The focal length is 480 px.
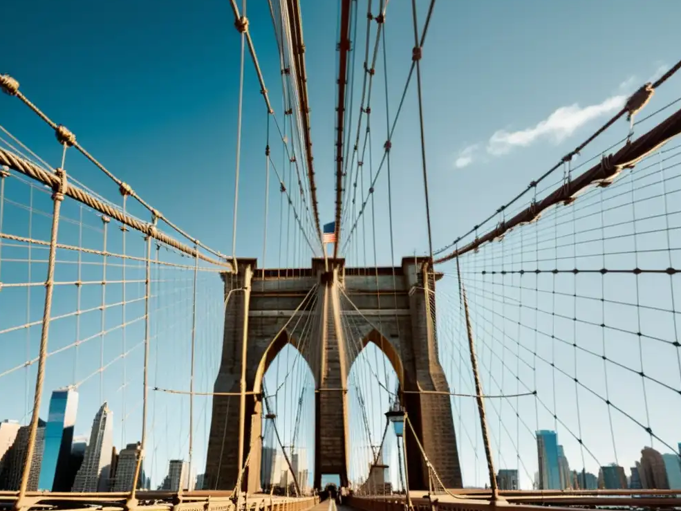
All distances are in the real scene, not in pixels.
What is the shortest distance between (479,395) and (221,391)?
1563 centimetres

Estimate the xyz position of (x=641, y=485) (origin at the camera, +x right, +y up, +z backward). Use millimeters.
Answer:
(4890, -3726, -7762)

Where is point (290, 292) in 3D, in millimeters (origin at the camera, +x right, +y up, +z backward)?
(-2268, -1676, -21684)

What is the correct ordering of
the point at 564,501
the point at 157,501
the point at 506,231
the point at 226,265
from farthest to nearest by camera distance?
the point at 226,265 > the point at 506,231 > the point at 157,501 > the point at 564,501

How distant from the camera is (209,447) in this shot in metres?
18.1

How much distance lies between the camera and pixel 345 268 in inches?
911

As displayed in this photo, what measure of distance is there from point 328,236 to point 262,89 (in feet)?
38.4

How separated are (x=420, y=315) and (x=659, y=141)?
1472 centimetres

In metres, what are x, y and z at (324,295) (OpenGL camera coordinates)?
(-0.64, -1.61, -19.04)

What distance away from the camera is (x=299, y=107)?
13574 millimetres

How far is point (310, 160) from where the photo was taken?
58.4 ft

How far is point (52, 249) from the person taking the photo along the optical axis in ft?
10.9

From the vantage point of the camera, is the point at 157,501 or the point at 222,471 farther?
the point at 222,471

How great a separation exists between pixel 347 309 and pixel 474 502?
17.8 m

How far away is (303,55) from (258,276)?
13.0m

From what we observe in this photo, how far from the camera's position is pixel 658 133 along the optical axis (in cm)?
575

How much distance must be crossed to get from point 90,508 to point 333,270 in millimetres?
16349

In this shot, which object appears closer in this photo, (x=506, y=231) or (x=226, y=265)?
(x=506, y=231)

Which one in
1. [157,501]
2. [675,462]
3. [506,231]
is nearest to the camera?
[157,501]

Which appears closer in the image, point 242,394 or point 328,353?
point 242,394

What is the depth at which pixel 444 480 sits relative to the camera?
1616cm

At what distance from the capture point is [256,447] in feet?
66.4

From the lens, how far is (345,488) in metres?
19.2
